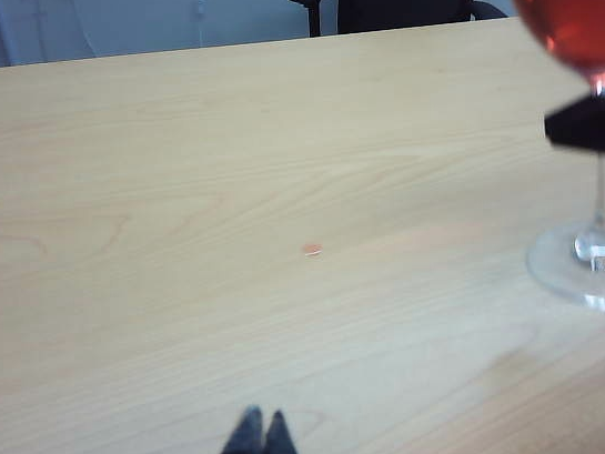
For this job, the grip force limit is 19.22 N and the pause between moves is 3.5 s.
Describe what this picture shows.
A pale wood-grain table has a small reddish-brown disc near its middle and a stemmed glass of red liquid at the right, with dark gripper tips at the bottom and part of a dark chair behind.
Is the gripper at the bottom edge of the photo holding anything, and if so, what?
No, the gripper tips at the bottom edge aren't visibly holding anything.
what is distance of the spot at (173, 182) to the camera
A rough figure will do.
about 417 millimeters
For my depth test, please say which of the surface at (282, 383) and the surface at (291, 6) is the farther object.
the surface at (291, 6)
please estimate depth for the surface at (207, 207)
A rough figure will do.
about 389 millimeters
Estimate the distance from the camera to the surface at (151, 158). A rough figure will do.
about 451 millimeters
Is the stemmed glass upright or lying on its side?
The stemmed glass is upright.
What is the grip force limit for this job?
The grip force limit is 19.22 N.
